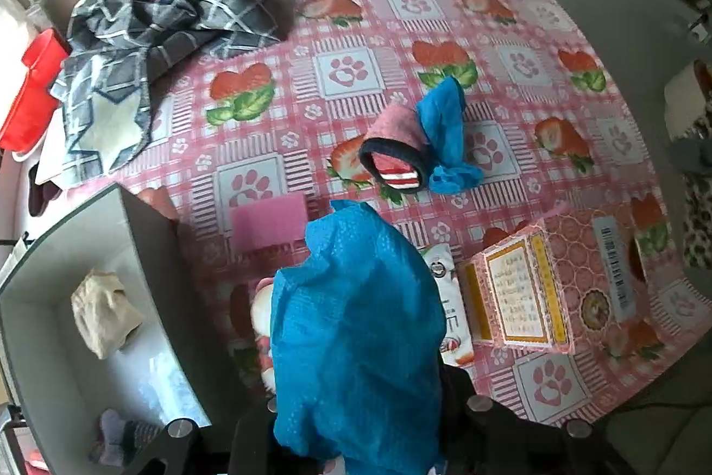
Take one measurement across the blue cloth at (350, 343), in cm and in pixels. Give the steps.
Physical size ≈ 4.3 cm
Endpoints: (270, 339), (438, 349)
Size in the image = √((438 − 270)² + (349 − 339)²) = 168 px
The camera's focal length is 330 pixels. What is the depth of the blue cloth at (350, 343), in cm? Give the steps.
Distance from the camera = focal length × physical size / size in the image = 330 × 4.3 / 168 = 8.4 cm
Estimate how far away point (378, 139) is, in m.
0.267
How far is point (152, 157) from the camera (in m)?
0.289
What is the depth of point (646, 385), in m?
0.237
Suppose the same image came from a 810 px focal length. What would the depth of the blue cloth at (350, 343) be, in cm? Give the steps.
Distance from the camera = focal length × physical size / size in the image = 810 × 4.3 / 168 = 20.7 cm
